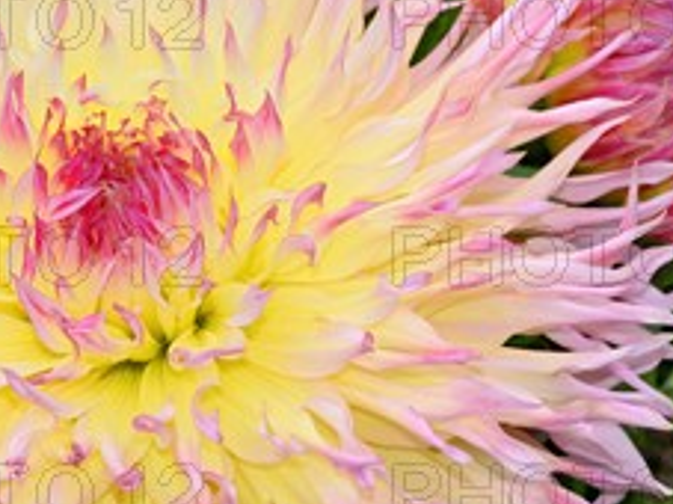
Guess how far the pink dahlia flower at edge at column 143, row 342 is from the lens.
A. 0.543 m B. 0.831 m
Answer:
A. 0.543 m
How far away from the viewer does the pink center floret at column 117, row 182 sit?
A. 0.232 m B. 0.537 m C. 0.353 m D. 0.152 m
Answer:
B. 0.537 m
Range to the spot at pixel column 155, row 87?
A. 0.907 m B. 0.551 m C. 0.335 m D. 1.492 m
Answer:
B. 0.551 m
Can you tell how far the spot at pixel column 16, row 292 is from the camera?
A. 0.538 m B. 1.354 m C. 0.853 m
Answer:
A. 0.538 m
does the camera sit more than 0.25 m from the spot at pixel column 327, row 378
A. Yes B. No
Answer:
A. Yes
